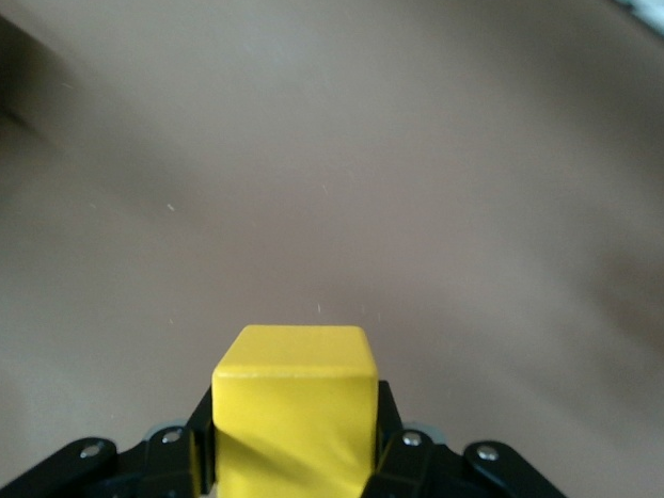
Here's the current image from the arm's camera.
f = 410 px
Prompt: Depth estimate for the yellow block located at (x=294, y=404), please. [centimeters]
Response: 12.5cm

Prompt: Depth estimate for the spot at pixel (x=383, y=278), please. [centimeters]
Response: 49.5cm

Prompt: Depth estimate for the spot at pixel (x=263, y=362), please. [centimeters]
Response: 12.9cm

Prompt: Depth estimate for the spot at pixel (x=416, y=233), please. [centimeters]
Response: 48.2cm

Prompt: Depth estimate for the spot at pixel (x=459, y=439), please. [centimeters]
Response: 52.0cm

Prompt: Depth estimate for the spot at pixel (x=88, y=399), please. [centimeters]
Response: 56.6cm

